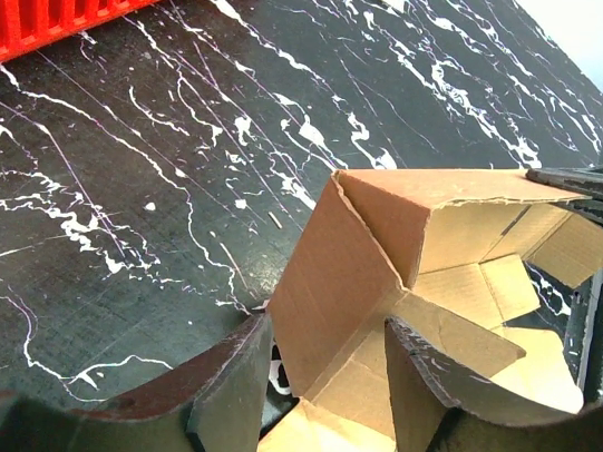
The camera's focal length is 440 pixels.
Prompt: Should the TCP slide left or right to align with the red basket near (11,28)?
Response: Left

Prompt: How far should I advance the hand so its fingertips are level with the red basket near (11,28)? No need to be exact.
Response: Approx. 5 inches

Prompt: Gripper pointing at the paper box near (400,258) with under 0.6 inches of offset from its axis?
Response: No

